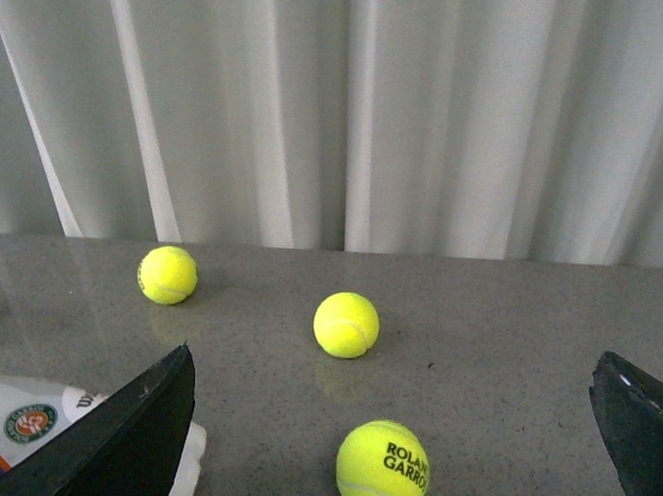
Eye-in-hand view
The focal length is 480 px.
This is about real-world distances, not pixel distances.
Operator: Kindly provide the distance between pixel x=326, y=75 and pixel x=540, y=280.
Robot: approximately 39.2 cm
Operator: Give me the range from the camera to pixel x=326, y=75.
Robot: approximately 59.9 cm
Operator: In this image, which is closer: pixel x=493, y=262 or pixel x=196, y=36?
Robot: pixel x=196, y=36
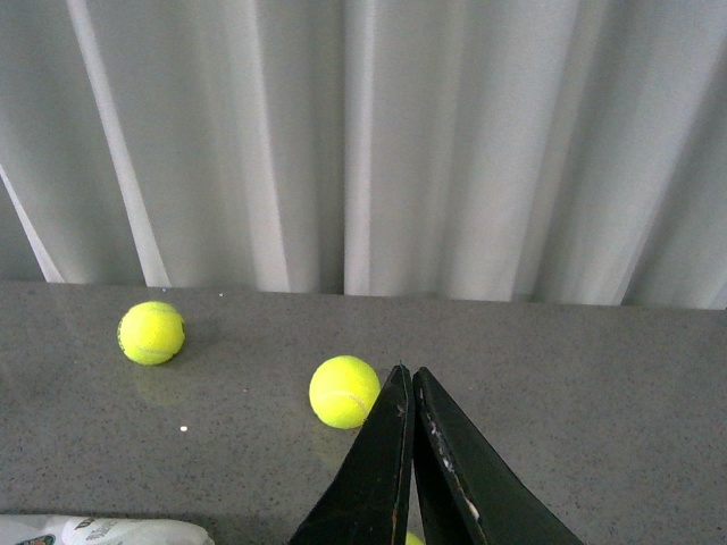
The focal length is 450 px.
Operator: Kindly provide the distance between pixel x=537, y=270 and pixel x=456, y=136.
Robot: approximately 24.5 cm
Operator: Give me the range from the camera to pixel x=456, y=136.
Robot: approximately 53.2 cm
Operator: In this image, which is closer: pixel x=217, y=376 or pixel x=536, y=291?
Robot: pixel x=217, y=376
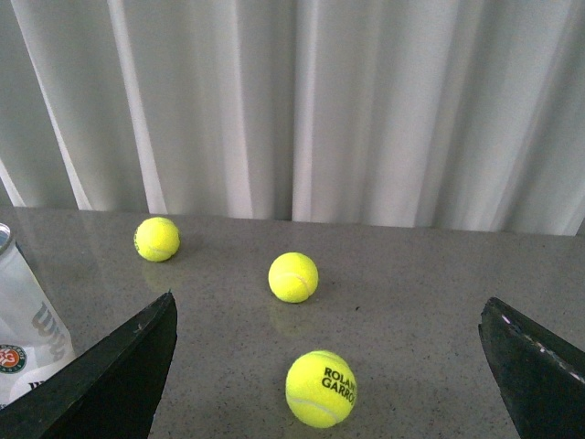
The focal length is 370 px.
Operator: Kindly provide the distance between pixel x=6, y=241 and pixel x=567, y=358.
Robot: approximately 32.4 cm
Operator: Give me the range from the camera to pixel x=395, y=416.
Robot: approximately 36.1 cm
Operator: In this image, which is closer: pixel x=57, y=248 or pixel x=144, y=293?
Robot: pixel x=144, y=293
